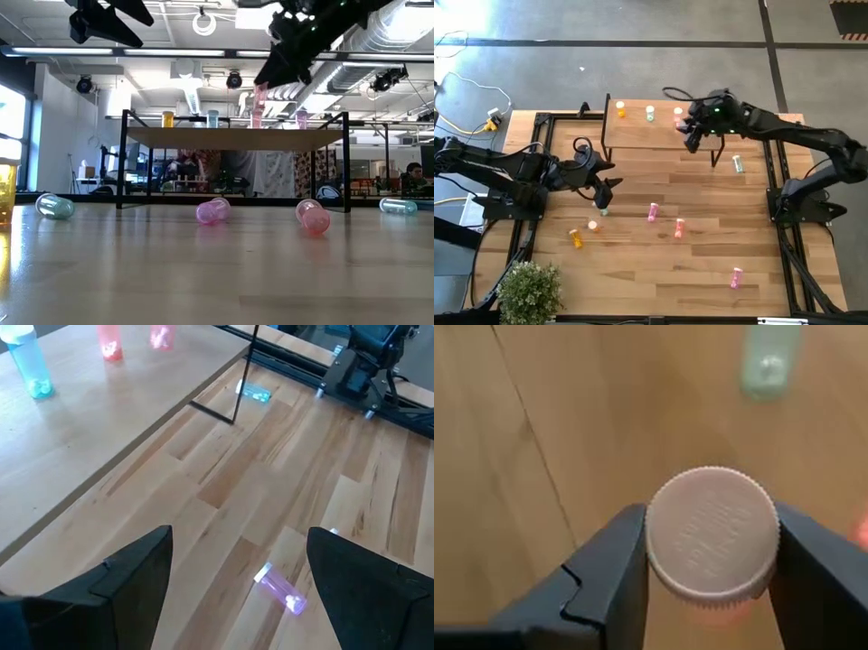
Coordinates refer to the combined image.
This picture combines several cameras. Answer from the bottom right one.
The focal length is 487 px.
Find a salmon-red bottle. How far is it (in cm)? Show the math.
Pixel: (711, 541)
Edge pixels: (712, 466), (712, 607)
Size in pixels = 607 - 466 = 141 px
Actual size: about 2.7 cm
Depth = focal length * actual size / size in pixels = 487 * 2.7 / 141 = 9.3 cm
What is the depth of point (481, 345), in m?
0.475
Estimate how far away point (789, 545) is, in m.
0.087
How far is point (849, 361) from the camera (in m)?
0.248
